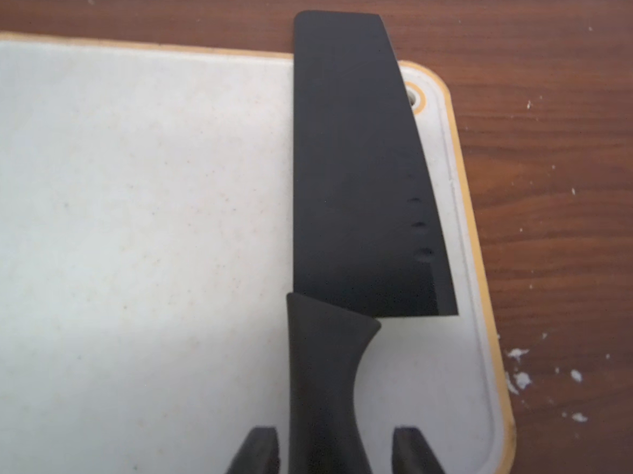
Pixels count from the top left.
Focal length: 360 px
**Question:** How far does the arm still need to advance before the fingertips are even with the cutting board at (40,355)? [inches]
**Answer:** About 1.5 inches

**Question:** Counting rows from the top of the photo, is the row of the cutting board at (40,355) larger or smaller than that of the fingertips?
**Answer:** Smaller

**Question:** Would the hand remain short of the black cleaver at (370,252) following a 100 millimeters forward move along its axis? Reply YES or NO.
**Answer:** NO

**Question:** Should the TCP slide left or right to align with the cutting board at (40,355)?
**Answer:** Left

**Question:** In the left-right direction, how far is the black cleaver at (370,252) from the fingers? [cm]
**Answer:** 2.1 centimeters right

